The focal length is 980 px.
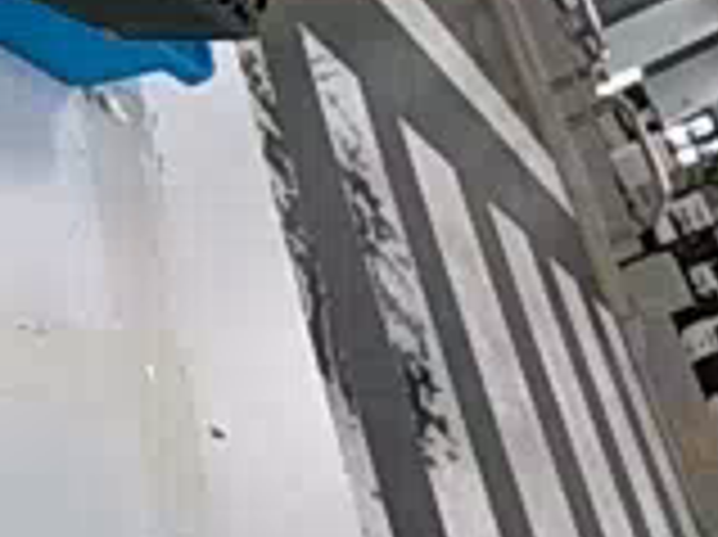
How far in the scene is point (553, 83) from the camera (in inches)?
309.28

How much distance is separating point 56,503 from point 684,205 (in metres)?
7.83

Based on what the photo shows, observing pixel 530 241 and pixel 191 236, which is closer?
pixel 191 236

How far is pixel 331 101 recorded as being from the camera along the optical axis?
3.43 m

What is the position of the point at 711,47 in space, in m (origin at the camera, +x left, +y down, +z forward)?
(-2.779, -1.786, 7.451)

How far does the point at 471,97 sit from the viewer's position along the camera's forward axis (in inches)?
226.85

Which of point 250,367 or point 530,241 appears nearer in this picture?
point 250,367

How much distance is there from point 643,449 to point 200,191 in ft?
17.79

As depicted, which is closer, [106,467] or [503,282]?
[106,467]

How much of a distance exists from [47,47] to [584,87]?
7.60 metres

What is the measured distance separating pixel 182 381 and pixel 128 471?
82 millimetres

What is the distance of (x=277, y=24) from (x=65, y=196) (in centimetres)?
288.1

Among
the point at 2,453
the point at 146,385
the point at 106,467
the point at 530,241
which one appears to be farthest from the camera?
the point at 530,241

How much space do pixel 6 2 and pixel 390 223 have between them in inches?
111.77

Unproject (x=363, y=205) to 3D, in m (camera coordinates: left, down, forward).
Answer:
(-0.030, -0.205, 3.272)

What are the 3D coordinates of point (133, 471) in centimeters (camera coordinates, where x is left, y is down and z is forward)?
(10.8, 10.2, 53.1)

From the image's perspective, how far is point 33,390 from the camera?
500 millimetres

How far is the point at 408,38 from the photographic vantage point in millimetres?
5007

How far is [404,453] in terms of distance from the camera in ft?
8.84

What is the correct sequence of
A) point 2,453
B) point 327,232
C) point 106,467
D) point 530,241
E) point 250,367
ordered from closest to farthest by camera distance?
1. point 2,453
2. point 106,467
3. point 250,367
4. point 327,232
5. point 530,241

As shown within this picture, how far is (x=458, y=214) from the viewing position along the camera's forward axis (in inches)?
167.66

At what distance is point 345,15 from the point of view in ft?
13.54

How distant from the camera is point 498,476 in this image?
328.8cm
